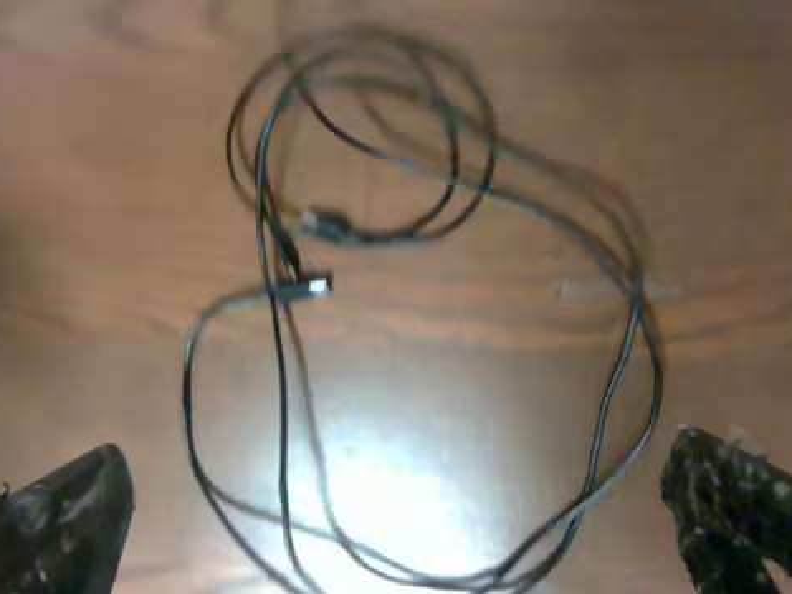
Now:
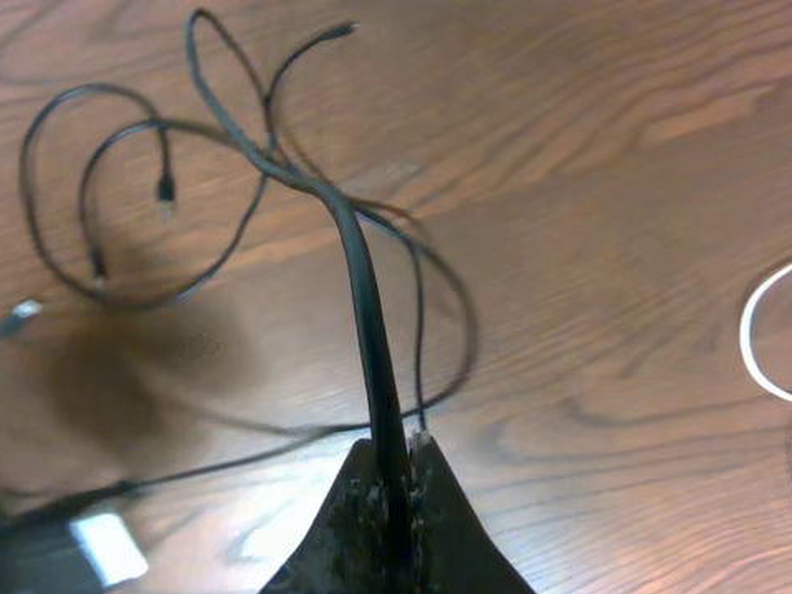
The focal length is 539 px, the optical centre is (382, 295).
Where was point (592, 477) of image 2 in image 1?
out of view
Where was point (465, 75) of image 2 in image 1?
[789, 199]
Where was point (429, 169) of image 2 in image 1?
[696, 302]
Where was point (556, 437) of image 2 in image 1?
out of view
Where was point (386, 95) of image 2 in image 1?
[673, 192]
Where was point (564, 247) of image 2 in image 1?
out of view
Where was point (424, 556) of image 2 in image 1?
on the gripper
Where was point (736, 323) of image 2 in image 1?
out of view
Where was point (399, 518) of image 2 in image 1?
on the gripper
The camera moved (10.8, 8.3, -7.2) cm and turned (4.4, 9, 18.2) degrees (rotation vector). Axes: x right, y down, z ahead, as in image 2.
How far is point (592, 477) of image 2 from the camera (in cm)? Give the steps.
Match in image 1: out of view, so can't triangulate
Depth ~ 44.4 cm
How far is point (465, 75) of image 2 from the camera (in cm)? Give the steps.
Match in image 1: (789, 199)
Lens distortion: small
Corrected for the turn = (789, 199) rotated by (-4.4, -9, -18.2) degrees = (628, 151)
Disparity in x = 628 - 465 = 163 px
Pixels from centre = 628 - 382 = 246 px
Depth = (focal length * move right - pixels from centre * move ahead) / disparity = (539 * 10.8 - 246 * (-7.2)) / 163 = (5821.2 - (-1771.2)) / 163 = 7592.4 / 163 = 46.6 cm
